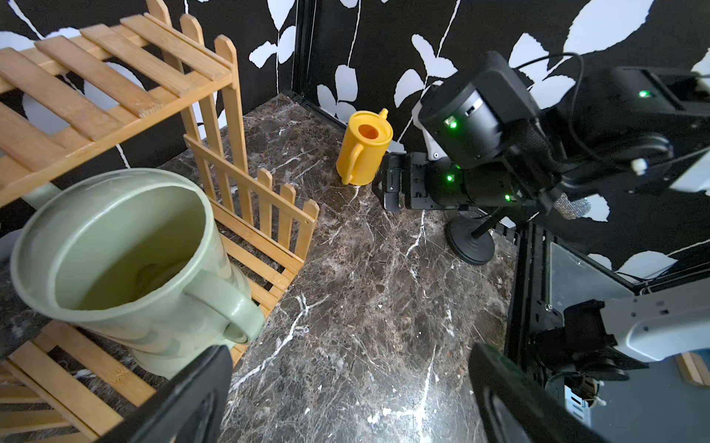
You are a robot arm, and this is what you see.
Q: in the end effector's frame, how should the end effector translate to align with the rack at (70, 57)?
Answer:
That's 20.1 cm to the left and 10.2 cm up.
How far must you still advance to be level with the rack at (70, 57)?
Answer:
14.5 cm from the fingertips.
